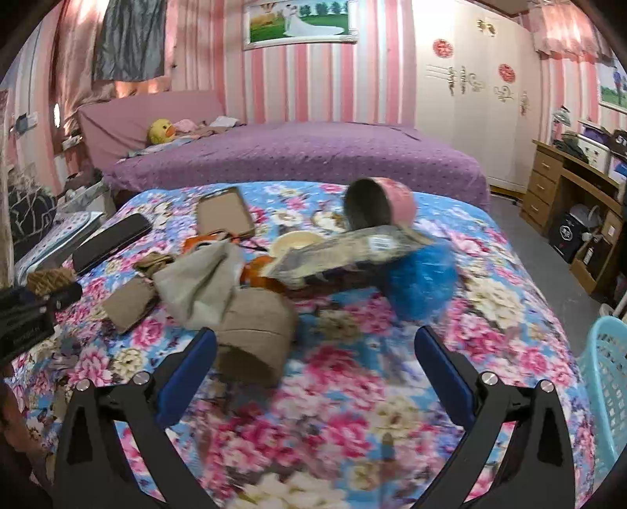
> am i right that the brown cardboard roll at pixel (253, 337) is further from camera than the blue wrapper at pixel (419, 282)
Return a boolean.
false
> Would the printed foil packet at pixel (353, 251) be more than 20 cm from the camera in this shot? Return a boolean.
false
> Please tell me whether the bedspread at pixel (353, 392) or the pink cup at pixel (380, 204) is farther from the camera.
pink cup
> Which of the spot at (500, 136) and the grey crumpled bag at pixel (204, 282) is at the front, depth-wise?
grey crumpled bag at pixel (204, 282)
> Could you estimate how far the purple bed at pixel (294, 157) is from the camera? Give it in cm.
89.8
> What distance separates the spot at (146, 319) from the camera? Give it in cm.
18.4
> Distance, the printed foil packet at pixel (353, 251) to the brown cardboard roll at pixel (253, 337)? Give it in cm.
9.0
